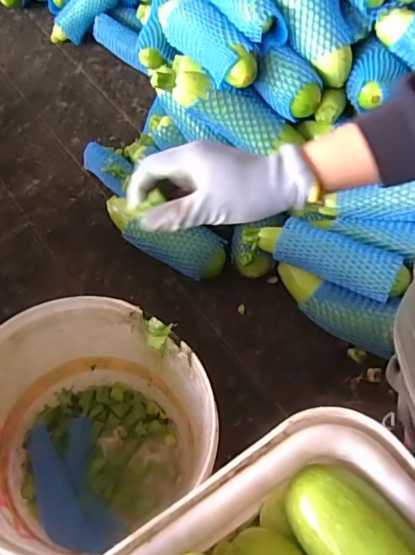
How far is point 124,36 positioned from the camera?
41.37 inches

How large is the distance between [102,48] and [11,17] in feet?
0.871

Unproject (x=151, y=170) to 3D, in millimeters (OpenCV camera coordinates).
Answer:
(-51, -94, 436)

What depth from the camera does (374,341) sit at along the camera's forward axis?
2.364 feet

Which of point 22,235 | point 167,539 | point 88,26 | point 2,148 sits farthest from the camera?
point 88,26

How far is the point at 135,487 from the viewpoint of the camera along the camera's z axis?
0.651 metres

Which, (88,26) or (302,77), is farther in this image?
(88,26)

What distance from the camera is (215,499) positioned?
0.333m

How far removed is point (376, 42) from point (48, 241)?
0.606 m

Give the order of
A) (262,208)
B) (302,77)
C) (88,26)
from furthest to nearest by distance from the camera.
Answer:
(88,26), (302,77), (262,208)

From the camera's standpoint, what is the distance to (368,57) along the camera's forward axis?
0.742 metres

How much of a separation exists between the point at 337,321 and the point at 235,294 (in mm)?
163

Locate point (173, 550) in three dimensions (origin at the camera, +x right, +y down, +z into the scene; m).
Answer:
(-0.022, 0.178, 0.314)

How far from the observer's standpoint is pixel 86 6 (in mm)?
1043

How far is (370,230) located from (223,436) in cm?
36.8

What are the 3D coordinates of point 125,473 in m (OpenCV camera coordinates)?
(-0.112, 0.267, 0.656)

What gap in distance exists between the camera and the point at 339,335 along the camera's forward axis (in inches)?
29.38

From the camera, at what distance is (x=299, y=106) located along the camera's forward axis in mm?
740

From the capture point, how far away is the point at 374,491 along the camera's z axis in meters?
0.335

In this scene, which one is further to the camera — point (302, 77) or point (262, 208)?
point (302, 77)

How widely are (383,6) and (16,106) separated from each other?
717 mm

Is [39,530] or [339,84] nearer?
[39,530]

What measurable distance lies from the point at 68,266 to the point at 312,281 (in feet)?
1.315
